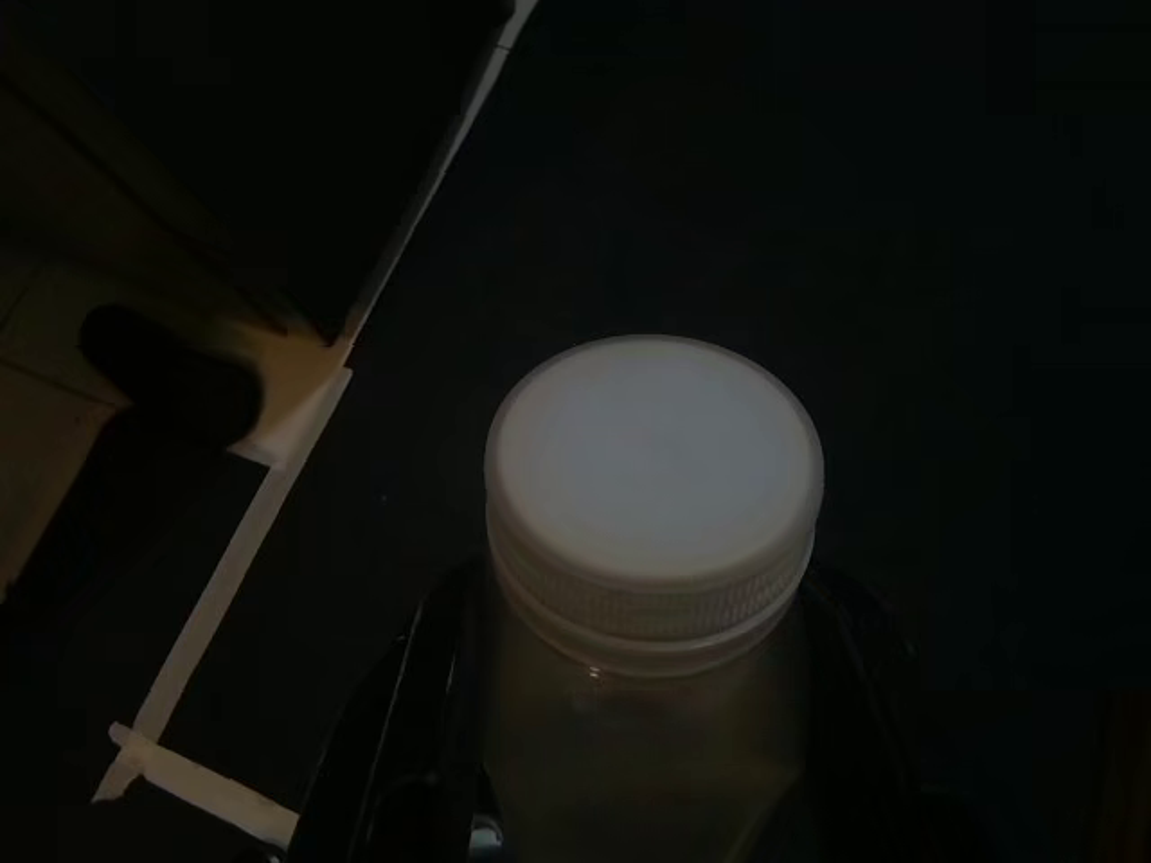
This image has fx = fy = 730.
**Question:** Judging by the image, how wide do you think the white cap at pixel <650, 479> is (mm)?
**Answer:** 33 millimeters.

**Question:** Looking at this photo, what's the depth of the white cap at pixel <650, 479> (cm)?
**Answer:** 7.2 centimeters.

